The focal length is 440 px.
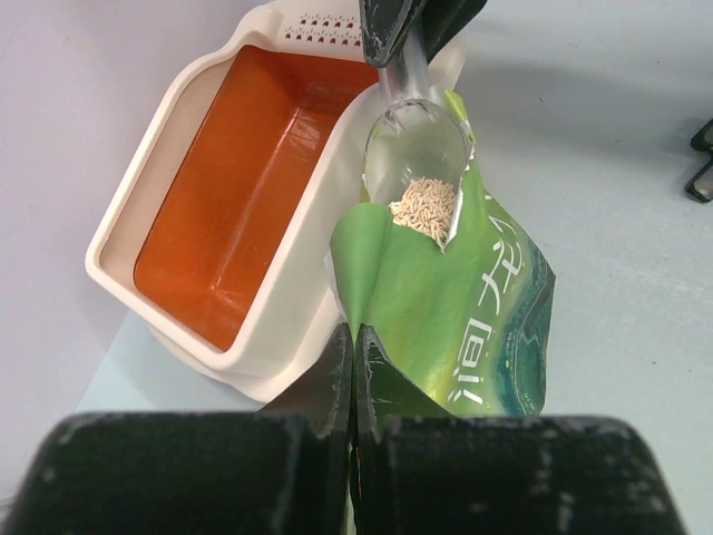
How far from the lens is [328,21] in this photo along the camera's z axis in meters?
0.442

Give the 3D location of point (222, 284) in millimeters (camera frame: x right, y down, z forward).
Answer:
(-179, 18, 563)

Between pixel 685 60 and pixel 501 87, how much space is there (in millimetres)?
157

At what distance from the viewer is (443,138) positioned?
8.36 inches

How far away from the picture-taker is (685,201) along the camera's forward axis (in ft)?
1.170

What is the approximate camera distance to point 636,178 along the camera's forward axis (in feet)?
1.236

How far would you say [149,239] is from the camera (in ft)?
1.616

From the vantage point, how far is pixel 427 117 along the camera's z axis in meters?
0.217

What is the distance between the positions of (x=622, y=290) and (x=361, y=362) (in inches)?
13.29

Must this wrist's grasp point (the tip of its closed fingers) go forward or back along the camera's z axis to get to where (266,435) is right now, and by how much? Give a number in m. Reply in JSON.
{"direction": "back", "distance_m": 0.116}

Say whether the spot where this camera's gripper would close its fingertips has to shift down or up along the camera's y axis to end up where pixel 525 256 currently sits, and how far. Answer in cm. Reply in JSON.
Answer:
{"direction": "up", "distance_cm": 2.5}

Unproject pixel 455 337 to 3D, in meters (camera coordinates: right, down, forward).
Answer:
(0.042, 0.029, 0.192)

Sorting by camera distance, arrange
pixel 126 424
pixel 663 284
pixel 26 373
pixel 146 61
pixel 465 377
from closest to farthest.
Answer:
pixel 126 424 → pixel 465 377 → pixel 663 284 → pixel 146 61 → pixel 26 373

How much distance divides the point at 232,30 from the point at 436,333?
1.885ft

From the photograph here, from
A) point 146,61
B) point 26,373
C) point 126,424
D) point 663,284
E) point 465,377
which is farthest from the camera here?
point 26,373

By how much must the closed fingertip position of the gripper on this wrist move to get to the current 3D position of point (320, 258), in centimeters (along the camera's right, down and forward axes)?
(-3.0, -2.8, 20.2)

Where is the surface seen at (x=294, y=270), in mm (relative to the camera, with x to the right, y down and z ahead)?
(-50, 0, 335)

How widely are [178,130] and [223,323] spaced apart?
8.58 inches

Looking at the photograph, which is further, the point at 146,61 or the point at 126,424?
the point at 146,61

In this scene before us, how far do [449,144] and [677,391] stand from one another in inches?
10.95

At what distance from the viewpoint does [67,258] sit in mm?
545

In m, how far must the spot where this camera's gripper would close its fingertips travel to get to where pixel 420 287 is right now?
0.040

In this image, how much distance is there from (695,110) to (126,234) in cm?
55.2

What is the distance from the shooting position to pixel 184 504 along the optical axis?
0.030 meters

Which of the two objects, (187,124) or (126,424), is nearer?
(126,424)

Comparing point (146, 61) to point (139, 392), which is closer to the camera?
point (146, 61)

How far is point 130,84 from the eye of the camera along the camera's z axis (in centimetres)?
51.8
